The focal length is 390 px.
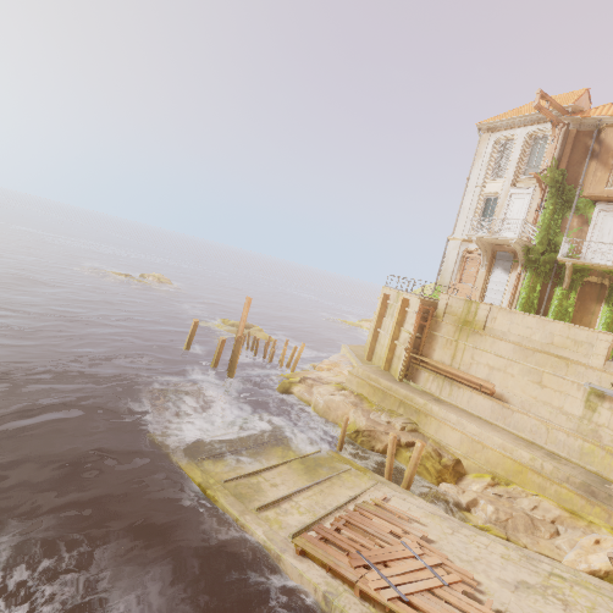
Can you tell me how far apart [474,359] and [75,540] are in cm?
1866

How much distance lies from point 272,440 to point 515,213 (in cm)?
2038

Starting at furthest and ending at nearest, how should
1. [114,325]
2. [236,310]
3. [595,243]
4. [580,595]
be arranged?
[236,310], [114,325], [595,243], [580,595]

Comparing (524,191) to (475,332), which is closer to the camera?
(475,332)

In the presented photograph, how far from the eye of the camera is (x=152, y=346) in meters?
29.9

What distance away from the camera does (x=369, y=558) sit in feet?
37.3

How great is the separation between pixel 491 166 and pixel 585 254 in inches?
348

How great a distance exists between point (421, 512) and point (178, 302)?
139ft

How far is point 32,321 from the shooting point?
27.9 metres

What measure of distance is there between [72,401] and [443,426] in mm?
17935

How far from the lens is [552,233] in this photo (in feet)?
76.6

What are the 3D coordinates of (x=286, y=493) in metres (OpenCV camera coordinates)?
(-0.74, 6.58, 14.27)

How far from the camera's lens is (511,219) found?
23179 mm

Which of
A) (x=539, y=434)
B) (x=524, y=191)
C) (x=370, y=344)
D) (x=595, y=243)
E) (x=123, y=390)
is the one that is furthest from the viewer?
(x=370, y=344)

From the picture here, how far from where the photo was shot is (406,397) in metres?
21.7

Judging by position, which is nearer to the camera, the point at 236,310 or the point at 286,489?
the point at 286,489

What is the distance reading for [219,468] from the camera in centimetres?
1501

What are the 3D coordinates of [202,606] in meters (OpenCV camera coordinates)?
(-2.64, 7.47, 10.22)

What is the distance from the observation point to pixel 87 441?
1583cm

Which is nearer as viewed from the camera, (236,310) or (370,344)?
(370,344)

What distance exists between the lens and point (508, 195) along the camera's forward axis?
25.6 m

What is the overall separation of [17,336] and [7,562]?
18844 mm

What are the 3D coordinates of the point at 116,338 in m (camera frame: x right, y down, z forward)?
(-14.43, 2.40, 29.34)
